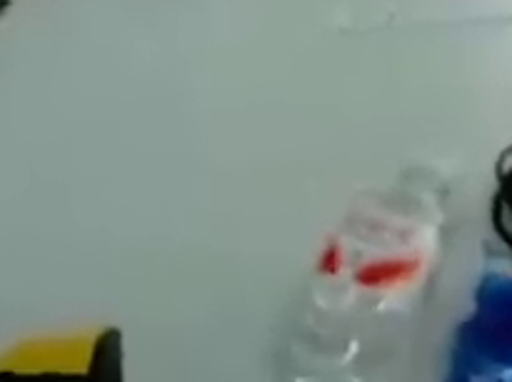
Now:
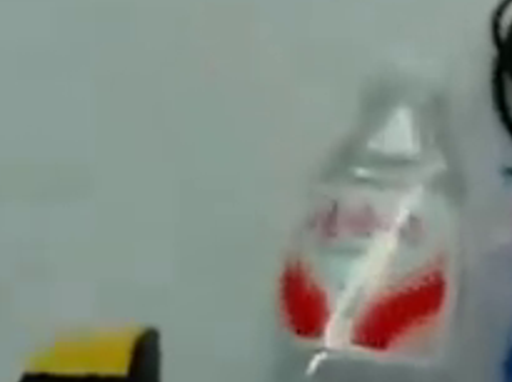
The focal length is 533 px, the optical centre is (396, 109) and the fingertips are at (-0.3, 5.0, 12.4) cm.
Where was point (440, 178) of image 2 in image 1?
[438, 226]
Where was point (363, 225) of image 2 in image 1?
[382, 227]
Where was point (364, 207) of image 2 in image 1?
[386, 220]
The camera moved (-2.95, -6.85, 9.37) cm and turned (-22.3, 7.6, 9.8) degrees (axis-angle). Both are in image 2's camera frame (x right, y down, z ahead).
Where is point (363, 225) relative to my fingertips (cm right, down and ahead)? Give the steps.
Match in image 1: (382, 227)
Lens distortion: small
With the camera's turn undone = (382, 227) rotated by (22.3, -7.6, -9.8) degrees = (313, 24)
Shift in y = 24 - 225 = -201 px
Pixels from centre = 24 - 109 = -85 px
Depth = (focal length × move down - pixels from centre × move ahead) / shift = (533 × (-6.85) - (-85) × 9.37) / (-201) = (-3651.05 - (-796.45)) / (-201) = -2854.6 / (-201) = 14.2 cm
Right of the camera = (x - centre x) × depth / focal length = (363 - 396) × 14.2 / 533 = -0.9 cm
Down from the camera = (y - centre y) × depth / focal length = (225 - 109) × 14.2 / 533 = 3.1 cm
From the fingertips = (right, down, depth) - fingertips = (-0.9, 3.1, 14.2) - (-0.3, 5.0, 12.4) = (-0.6, -1.9, 1.8) cm
Would the fingertips close on that exact spot? no
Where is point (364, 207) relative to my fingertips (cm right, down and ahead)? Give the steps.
Match in image 1: (386, 220)
Lens distortion: small
With the camera's turn undone = (386, 220) rotated by (22.3, -7.6, -9.8) degrees = (316, 17)
Shift in y = 17 - 207 = -190 px
Pixels from centre = 17 - 109 = -92 px
Depth = (focal length × move down - pixels from centre × move ahead) / shift = (533 × (-6.85) - (-92) × 9.37) / (-190) = (-3651.05 - (-862.04)) / (-190) = -2789.01 / (-190) = 14.7 cm
Right of the camera = (x - centre x) × depth / focal length = (364 - 396) × 14.7 / 533 = -0.9 cm
Down from the camera = (y - centre y) × depth / focal length = (207 - 109) × 14.7 / 533 = 2.7 cm
From the fingertips = (right, down, depth) - fingertips = (-0.9, 2.7, 14.7) - (-0.3, 5.0, 12.4) = (-0.6, -2.3, 2.3) cm
Would the fingertips close on that exact spot? no
